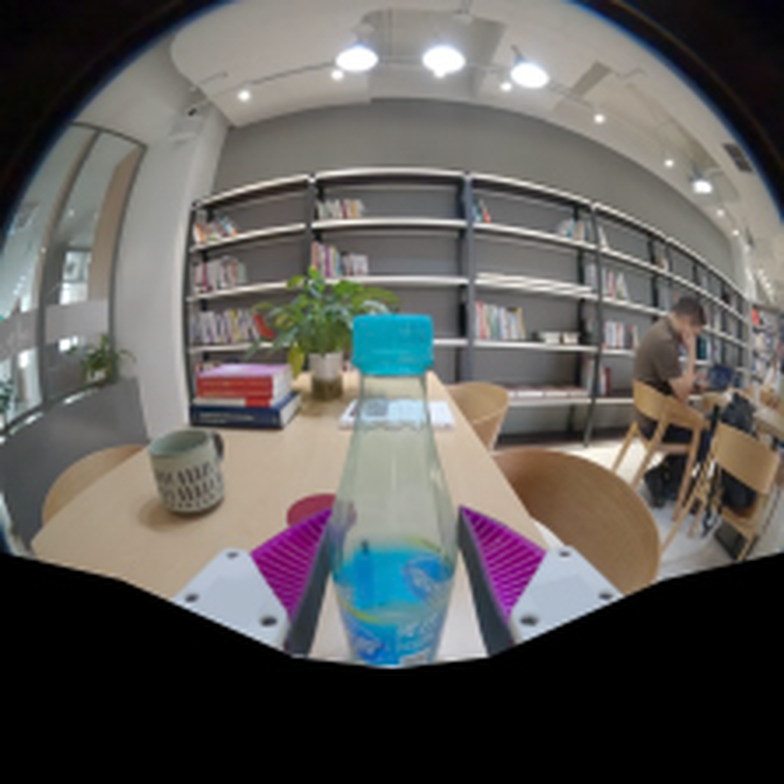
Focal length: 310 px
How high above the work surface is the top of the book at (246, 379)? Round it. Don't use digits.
twelve centimetres

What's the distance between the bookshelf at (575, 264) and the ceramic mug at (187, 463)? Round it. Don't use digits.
two hundred eighty-four centimetres

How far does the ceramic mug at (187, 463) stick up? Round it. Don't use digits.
nine centimetres

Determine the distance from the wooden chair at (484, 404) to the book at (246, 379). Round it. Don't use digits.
eighty-two centimetres

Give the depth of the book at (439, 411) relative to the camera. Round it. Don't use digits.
seventy-one centimetres

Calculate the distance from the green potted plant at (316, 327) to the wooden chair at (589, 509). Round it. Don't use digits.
seventy-one centimetres

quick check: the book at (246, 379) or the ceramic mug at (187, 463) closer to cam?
the ceramic mug

